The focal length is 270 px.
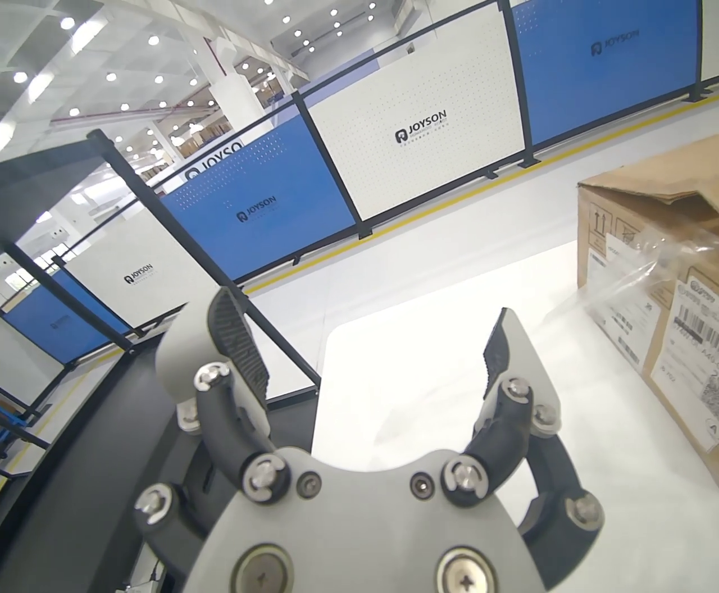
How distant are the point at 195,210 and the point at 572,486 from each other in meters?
2.745

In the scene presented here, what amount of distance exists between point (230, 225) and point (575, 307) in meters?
2.542

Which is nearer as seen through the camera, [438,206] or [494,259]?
[494,259]

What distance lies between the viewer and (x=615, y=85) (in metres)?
1.855

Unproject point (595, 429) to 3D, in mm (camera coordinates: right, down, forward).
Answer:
(216, 126, 238)

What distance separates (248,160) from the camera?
2054 mm

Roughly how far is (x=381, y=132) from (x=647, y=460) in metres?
2.288

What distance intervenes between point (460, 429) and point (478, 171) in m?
2.399

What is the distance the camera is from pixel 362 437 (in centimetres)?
33.7

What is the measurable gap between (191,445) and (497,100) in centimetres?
261.3

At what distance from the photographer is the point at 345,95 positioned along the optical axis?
1871 millimetres

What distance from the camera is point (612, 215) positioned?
221 mm

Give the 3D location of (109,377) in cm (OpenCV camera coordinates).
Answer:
(-58.2, 18.2, 57.5)

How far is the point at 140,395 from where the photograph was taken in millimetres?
452

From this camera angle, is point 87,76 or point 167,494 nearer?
point 167,494

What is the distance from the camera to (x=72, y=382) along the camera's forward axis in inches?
100.20

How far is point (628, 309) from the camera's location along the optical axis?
24.0 centimetres

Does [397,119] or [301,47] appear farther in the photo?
[301,47]

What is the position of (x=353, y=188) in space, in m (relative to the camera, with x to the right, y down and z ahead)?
(-0.103, -0.905, 2.227)

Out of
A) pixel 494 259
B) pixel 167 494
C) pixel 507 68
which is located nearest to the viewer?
pixel 167 494

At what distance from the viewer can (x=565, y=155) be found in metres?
2.001

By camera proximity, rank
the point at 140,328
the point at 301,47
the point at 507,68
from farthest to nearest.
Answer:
the point at 301,47 → the point at 140,328 → the point at 507,68

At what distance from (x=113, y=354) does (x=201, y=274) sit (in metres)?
1.333
